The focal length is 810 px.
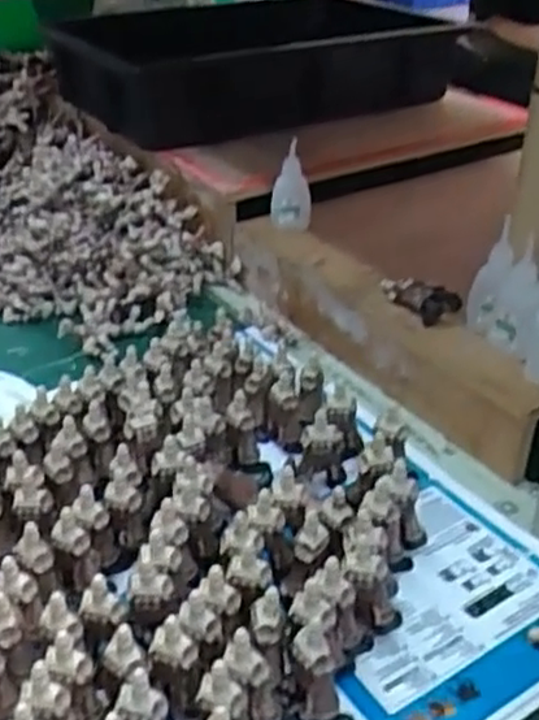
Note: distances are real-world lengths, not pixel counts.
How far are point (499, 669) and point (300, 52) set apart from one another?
2.178 ft

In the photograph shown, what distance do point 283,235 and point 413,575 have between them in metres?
0.357

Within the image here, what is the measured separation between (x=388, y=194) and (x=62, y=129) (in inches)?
16.08

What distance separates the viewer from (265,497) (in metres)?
0.458

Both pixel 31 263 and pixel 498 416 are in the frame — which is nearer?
pixel 498 416

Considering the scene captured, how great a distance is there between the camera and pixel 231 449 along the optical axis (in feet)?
1.784

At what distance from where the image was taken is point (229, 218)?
2.523 ft

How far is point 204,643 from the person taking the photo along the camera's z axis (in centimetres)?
40.1

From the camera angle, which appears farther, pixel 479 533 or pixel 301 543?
pixel 479 533

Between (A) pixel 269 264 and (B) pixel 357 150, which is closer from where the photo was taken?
(A) pixel 269 264

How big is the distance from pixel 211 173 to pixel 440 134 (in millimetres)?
282

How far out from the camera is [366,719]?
41.2 cm

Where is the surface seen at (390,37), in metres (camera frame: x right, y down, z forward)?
(0.136, -0.363, 0.900)

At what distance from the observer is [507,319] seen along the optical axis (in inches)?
21.85

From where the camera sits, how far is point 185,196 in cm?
80.4

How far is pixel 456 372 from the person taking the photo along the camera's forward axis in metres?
0.565

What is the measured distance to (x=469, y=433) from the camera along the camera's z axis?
580mm

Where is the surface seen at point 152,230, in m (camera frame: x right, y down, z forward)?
(-0.113, -0.126, 0.778)

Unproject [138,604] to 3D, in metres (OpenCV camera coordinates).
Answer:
(-0.067, 0.124, 0.420)

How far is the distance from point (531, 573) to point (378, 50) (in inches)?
24.92

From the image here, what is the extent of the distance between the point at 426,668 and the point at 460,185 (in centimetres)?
55.8

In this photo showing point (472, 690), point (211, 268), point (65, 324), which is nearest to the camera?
point (472, 690)

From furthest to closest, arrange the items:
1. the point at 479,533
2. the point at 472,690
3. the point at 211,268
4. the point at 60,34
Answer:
1. the point at 60,34
2. the point at 211,268
3. the point at 479,533
4. the point at 472,690
